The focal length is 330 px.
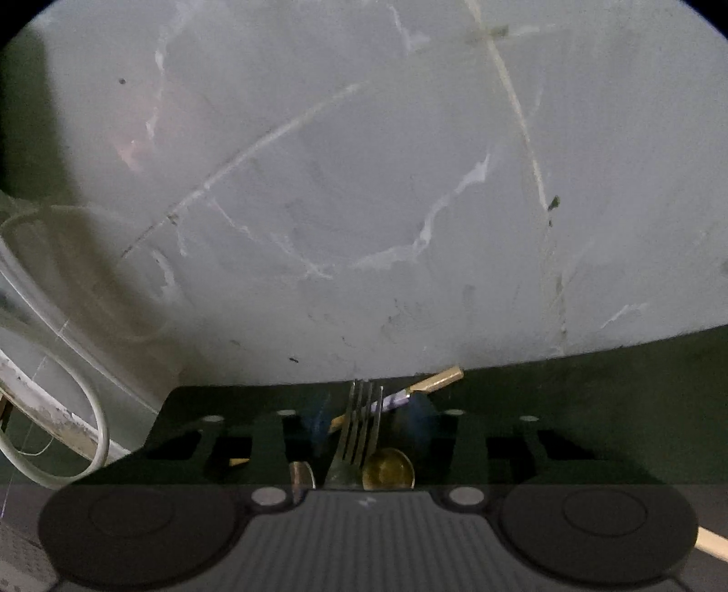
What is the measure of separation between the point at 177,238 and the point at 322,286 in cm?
8.0

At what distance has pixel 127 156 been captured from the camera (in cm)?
11.3

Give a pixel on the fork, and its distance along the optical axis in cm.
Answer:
(359,419), 15.9 cm

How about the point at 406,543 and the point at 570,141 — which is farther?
the point at 570,141

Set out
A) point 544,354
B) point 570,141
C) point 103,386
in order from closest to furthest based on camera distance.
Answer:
point 570,141, point 544,354, point 103,386

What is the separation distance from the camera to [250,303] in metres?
0.176

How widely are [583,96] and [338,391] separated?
199 mm

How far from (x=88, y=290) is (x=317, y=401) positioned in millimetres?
229

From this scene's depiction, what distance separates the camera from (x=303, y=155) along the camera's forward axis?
104mm

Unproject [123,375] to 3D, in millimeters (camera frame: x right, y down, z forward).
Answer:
(-355, 88, 390)

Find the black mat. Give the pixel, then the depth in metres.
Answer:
[591, 410], 0.124 metres

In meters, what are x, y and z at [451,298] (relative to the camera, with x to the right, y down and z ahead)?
(0.035, -0.007, 0.140)

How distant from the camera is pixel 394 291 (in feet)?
0.473

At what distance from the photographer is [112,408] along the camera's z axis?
0.441 m

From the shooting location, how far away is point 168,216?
13.8 cm

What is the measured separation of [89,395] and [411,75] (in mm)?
530

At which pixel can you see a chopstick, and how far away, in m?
[437, 380], 0.174 m

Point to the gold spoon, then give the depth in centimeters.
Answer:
(389, 469), 13.6 centimeters

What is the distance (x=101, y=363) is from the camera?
393mm

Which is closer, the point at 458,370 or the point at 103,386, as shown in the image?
the point at 458,370

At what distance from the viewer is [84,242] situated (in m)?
0.170
